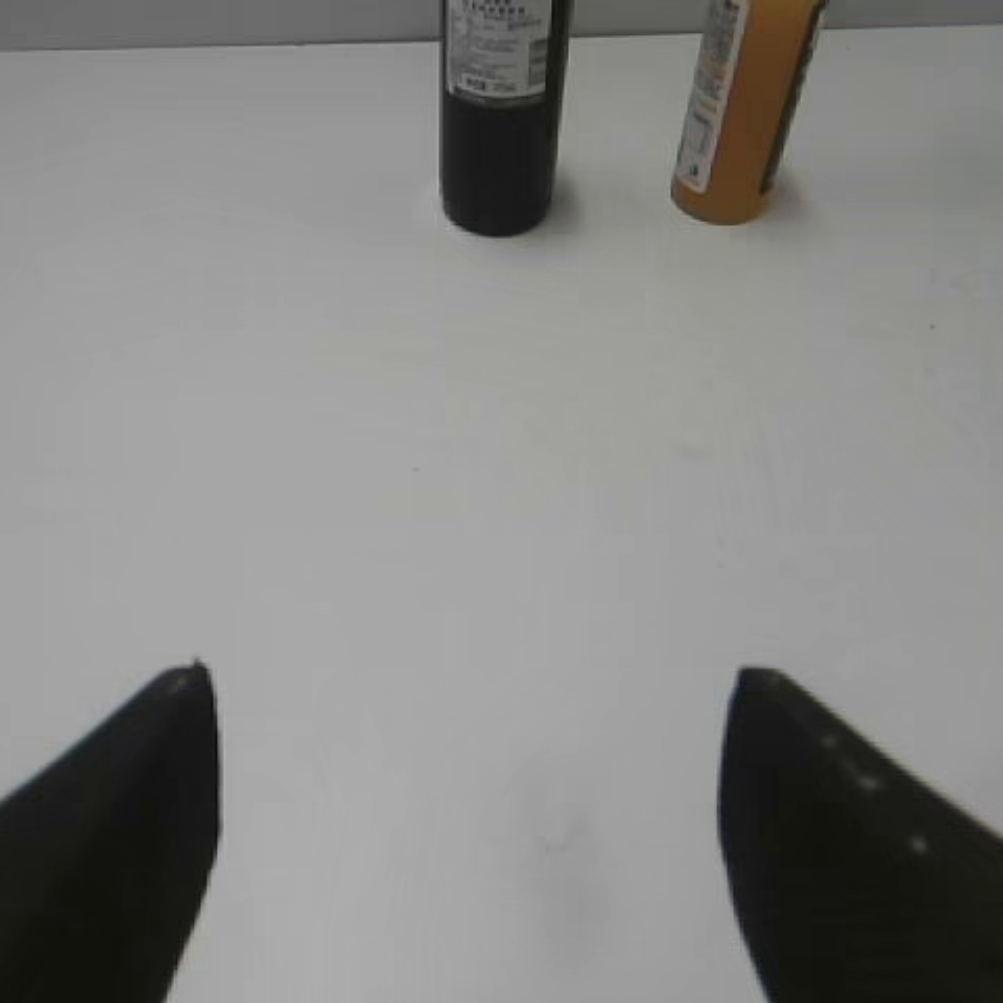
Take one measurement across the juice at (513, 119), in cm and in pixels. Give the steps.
True size ≈ 5.7 cm
Opposite edges: (439, 119), (561, 119)
Apparent size = 561 - 439 = 122 px
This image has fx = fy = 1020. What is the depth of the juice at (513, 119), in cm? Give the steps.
Distance from the camera = focal length × true size / apparent size = 1020 × 5.7 / 122 = 47.7 cm
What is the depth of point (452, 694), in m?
0.347
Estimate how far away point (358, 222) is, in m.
0.526
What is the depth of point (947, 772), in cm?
32.9
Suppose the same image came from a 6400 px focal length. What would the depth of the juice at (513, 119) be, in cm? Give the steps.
Distance from the camera = focal length × true size / apparent size = 6400 × 5.7 / 122 = 299.0 cm
